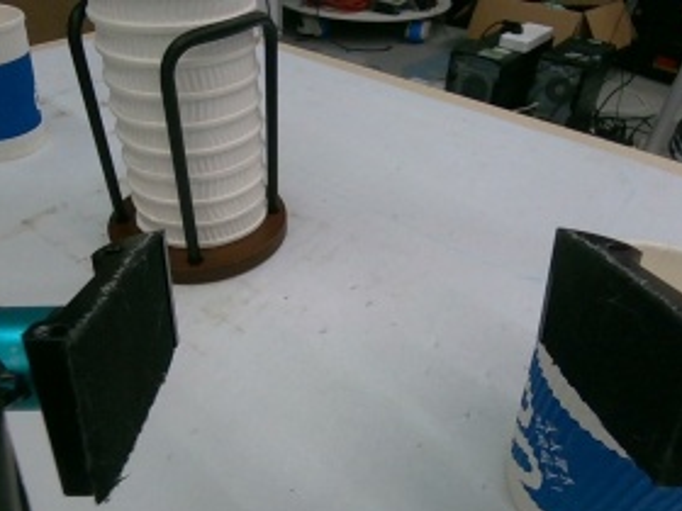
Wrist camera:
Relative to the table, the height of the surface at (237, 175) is 51 mm.
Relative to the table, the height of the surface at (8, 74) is 60 mm.
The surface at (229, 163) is 60 mm above the table.
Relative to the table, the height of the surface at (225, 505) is 0 mm.
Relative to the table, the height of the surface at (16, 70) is 62 mm.
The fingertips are 112 mm off the table.
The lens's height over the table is 190 mm.
